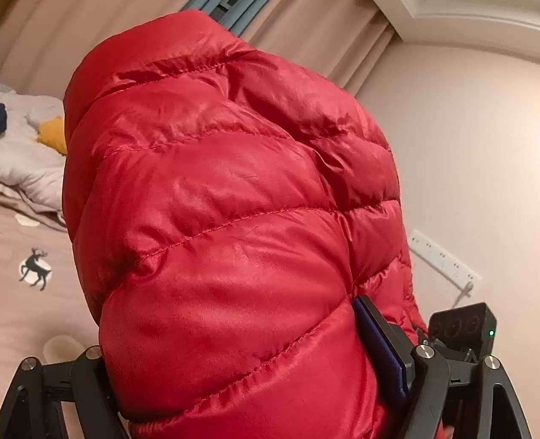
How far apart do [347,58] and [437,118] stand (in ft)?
2.535

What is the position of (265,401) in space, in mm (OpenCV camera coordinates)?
(-1, 45, 53)

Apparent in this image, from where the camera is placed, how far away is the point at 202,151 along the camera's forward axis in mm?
79

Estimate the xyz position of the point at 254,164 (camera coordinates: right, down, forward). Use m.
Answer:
(-0.005, -0.017, 0.082)

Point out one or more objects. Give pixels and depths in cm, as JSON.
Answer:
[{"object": "red quilted puffer jacket", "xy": [229, 242], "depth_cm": 6.9}]

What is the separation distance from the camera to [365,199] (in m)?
0.102

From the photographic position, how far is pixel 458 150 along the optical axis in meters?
0.987

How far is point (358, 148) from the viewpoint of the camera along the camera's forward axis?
10.2cm

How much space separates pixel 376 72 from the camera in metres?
1.481

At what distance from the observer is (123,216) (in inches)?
2.61

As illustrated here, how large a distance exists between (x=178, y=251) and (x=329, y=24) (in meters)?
1.887

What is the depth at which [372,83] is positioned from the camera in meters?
1.473

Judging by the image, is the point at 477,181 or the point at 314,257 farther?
the point at 477,181

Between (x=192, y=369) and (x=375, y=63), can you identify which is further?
(x=375, y=63)

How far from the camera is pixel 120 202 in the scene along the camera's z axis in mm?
68

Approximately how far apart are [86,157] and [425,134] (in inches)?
55.99

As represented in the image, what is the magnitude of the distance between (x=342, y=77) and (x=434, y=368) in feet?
5.953

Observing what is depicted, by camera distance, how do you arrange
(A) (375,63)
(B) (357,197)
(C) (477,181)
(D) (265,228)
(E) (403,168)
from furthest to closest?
(A) (375,63), (E) (403,168), (C) (477,181), (B) (357,197), (D) (265,228)
